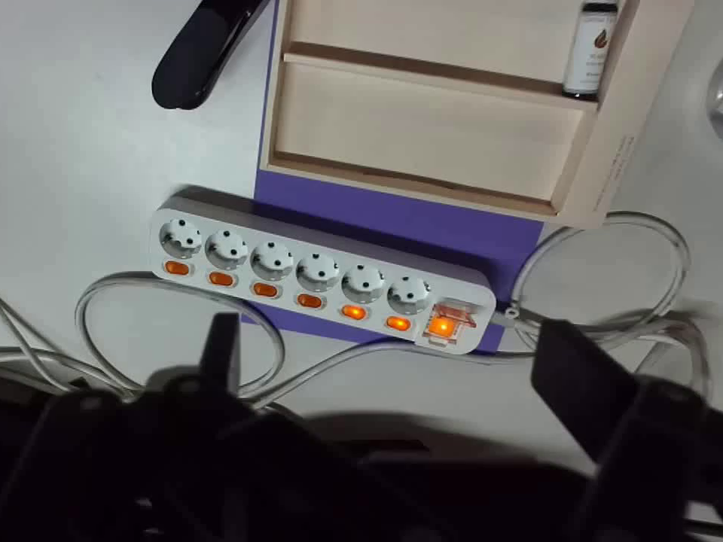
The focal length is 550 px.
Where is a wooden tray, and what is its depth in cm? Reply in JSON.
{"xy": [419, 132], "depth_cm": 45.9}
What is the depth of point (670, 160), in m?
0.452
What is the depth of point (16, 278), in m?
0.578
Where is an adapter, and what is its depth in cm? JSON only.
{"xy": [323, 272], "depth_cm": 51.0}
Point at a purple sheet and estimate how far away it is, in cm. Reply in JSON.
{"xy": [374, 213], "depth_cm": 50.2}
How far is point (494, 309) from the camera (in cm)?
48.5
